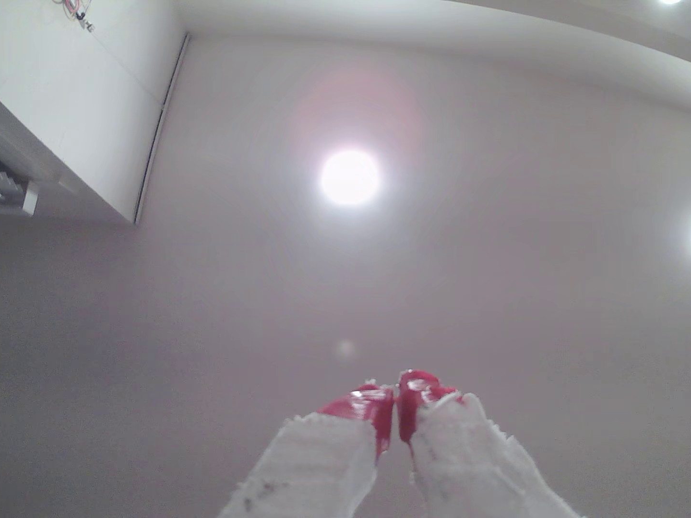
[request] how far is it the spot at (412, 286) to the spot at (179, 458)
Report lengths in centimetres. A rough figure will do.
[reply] 42cm
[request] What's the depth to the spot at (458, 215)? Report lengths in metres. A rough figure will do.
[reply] 0.86m
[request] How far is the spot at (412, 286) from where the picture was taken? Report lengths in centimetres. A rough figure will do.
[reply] 84cm
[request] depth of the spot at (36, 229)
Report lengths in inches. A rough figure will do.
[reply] 34in
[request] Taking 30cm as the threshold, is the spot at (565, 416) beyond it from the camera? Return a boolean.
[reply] True
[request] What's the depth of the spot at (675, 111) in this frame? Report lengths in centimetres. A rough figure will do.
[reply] 91cm
